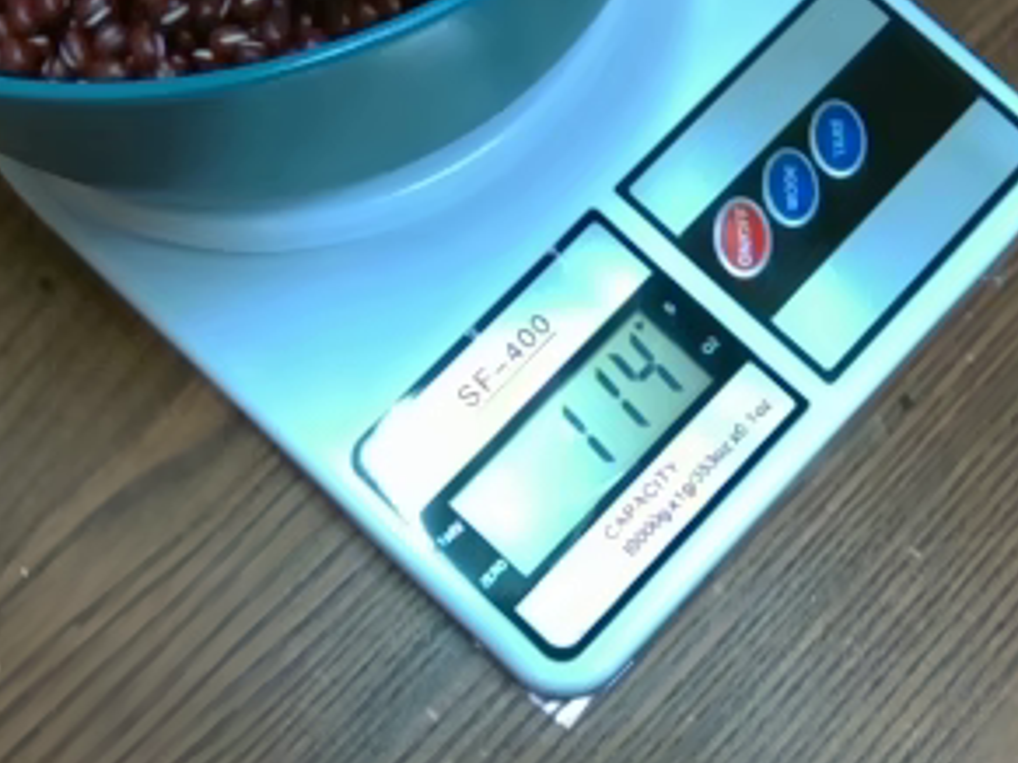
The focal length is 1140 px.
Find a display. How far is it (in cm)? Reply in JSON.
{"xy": [592, 425], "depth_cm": 21.2}
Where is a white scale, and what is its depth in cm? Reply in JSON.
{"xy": [554, 337], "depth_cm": 21.4}
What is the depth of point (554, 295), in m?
0.216
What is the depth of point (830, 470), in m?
0.225
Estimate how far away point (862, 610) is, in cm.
21.8
